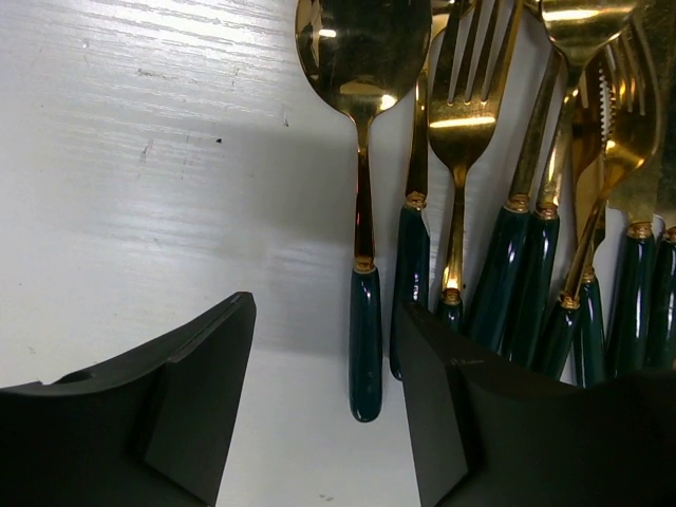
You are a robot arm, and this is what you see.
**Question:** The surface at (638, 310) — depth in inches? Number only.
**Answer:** 6.8

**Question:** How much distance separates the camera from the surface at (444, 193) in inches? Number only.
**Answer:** 6.0

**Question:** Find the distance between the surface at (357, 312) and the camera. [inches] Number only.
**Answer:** 6.7

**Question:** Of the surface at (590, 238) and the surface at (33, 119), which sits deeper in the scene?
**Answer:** surface at (590, 238)

